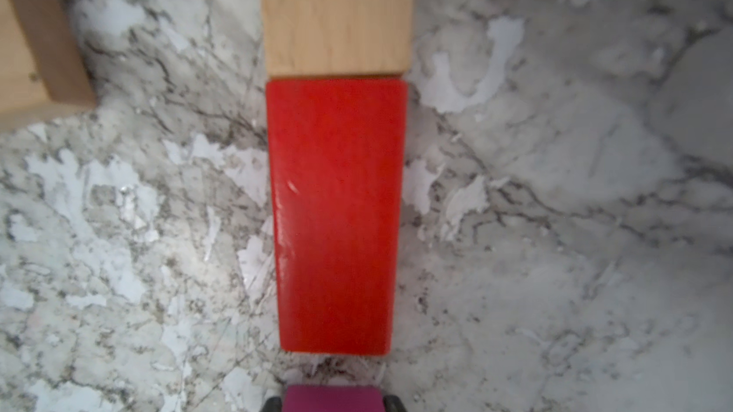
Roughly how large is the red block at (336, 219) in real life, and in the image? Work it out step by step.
Actual size ≈ 5.9 cm
Edge pixels: (336, 79), (336, 353)
Apparent size = 353 - 79 = 274 px
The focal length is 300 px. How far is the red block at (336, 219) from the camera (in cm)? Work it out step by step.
Distance = focal length · actual size / apparent size = 300 · 5.9 / 274 = 6.5 cm
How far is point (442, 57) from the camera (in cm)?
7.0
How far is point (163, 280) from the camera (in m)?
0.089
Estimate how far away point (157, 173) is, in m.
0.080
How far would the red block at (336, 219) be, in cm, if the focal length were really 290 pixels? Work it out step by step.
Distance = focal length · actual size / apparent size = 290 · 5.9 / 274 = 6.2 cm
